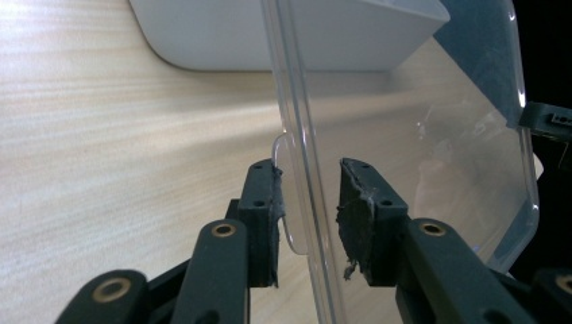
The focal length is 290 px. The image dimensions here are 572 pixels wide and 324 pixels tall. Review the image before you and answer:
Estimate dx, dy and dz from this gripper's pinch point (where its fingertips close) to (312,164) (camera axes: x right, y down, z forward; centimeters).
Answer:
(0.0, -0.7, -1.0)

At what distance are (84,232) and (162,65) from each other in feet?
0.387

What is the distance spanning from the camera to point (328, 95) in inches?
6.41

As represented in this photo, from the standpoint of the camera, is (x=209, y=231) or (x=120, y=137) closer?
(x=209, y=231)

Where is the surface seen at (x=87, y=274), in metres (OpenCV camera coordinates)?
(-0.081, 0.046, 0.119)

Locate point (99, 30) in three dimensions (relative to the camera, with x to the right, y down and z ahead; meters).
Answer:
(-0.119, -0.084, 0.185)

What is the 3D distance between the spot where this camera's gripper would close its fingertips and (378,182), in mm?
32

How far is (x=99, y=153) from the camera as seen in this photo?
145 mm

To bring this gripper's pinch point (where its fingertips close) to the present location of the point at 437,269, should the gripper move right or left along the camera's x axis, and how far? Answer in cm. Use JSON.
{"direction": "right", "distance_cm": 2.0}

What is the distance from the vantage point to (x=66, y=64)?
0.531 feet

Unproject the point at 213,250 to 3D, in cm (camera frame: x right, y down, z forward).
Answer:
(-1.6, 1.9, 6.3)

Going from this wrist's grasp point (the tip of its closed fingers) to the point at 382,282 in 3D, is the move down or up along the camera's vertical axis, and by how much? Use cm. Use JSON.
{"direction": "down", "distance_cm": 2.5}

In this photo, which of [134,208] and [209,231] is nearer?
[209,231]

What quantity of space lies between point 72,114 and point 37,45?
4.8 cm

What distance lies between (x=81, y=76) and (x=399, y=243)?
0.181 meters

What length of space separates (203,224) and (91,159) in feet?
0.206

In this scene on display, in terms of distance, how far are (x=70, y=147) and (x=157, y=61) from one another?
83 mm

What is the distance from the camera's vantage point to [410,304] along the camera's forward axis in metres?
0.067

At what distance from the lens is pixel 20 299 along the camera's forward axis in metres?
0.106

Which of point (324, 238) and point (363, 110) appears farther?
point (363, 110)

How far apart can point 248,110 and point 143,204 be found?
0.101 metres

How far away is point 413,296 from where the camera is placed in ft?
0.225

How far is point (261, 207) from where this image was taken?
0.248 ft

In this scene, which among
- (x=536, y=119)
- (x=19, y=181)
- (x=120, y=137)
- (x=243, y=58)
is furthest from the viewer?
(x=536, y=119)

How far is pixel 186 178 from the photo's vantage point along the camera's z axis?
16.2 centimetres

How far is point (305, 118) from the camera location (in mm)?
103

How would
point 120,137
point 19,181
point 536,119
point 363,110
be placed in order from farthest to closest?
point 536,119
point 363,110
point 120,137
point 19,181
